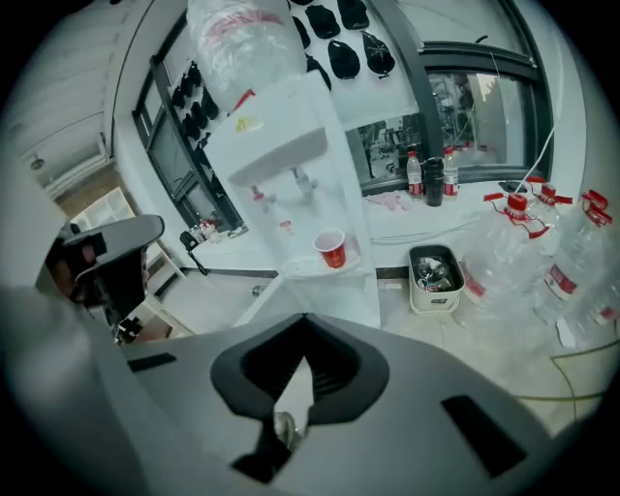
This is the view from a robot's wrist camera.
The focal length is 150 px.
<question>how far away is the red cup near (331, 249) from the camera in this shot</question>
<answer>It's 31 cm away.</answer>
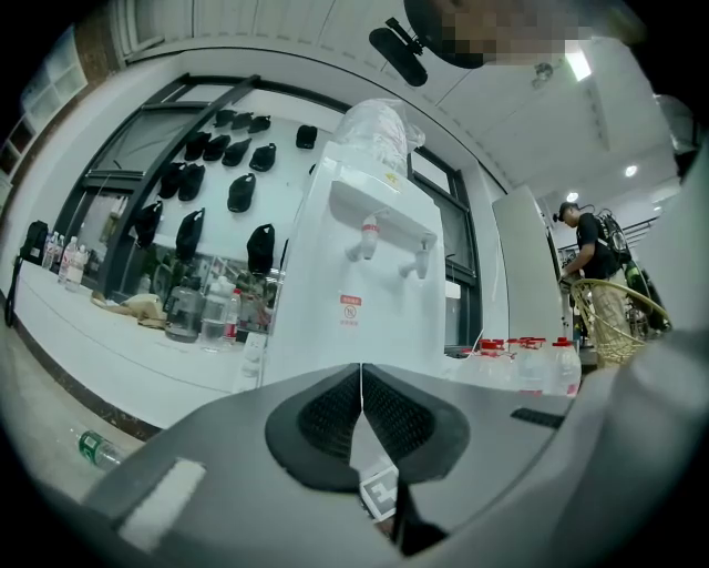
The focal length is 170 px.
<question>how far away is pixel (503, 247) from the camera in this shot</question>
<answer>It's 122 cm away.</answer>
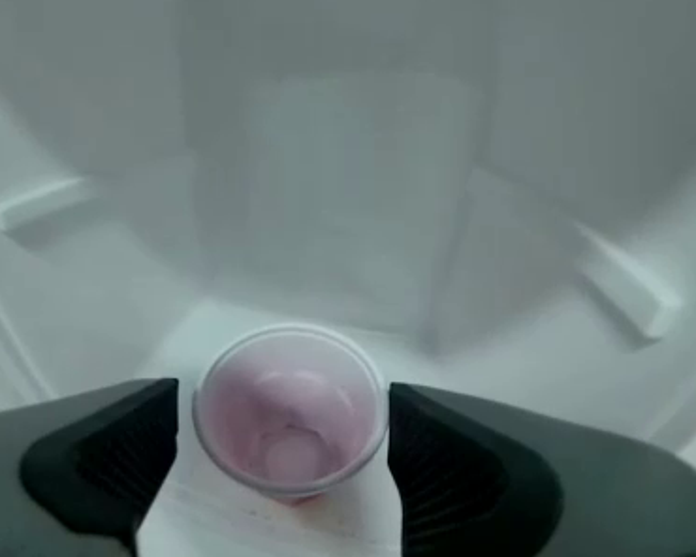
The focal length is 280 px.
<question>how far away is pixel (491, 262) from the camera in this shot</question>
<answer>It's 16 cm away.</answer>
